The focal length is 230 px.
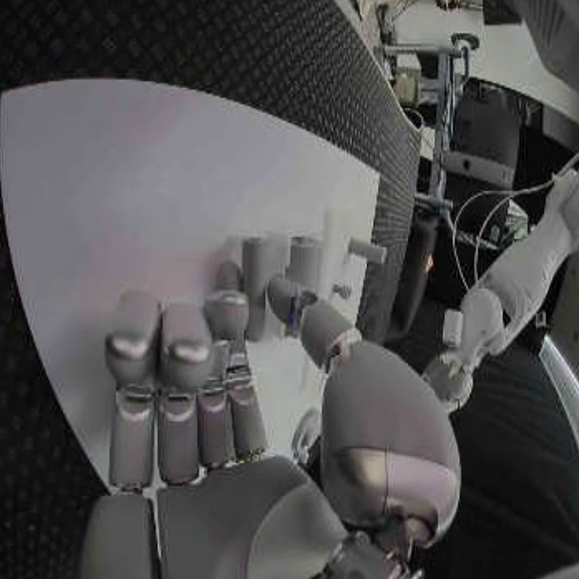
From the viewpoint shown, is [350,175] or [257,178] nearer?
[257,178]

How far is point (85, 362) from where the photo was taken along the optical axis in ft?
0.245

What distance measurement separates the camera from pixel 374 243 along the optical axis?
1.207 ft

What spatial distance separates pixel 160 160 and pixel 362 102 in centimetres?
25.2

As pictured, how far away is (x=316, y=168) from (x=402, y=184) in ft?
1.249

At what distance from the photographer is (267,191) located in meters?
0.148

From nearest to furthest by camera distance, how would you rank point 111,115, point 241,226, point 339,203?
point 111,115 → point 241,226 → point 339,203

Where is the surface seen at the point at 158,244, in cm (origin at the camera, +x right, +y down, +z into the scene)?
(-6.4, -1.9, 9.7)

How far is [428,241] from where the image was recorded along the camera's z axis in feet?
4.238

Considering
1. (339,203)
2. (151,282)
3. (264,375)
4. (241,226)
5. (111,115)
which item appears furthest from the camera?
(339,203)

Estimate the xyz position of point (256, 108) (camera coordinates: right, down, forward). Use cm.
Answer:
(-1.9, -9.5, 12.9)

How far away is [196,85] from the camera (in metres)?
0.094

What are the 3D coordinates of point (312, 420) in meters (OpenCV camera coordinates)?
(0.036, 0.152, 0.302)

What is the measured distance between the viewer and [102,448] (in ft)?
0.273

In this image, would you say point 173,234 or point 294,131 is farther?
point 294,131

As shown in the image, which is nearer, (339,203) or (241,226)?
(241,226)

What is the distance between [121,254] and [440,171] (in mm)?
1256

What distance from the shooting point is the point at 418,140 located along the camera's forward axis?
0.537 m

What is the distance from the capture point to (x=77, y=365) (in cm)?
7.1

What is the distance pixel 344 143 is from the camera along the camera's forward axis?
224 mm

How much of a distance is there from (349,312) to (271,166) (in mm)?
235

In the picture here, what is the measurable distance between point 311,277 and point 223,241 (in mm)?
65
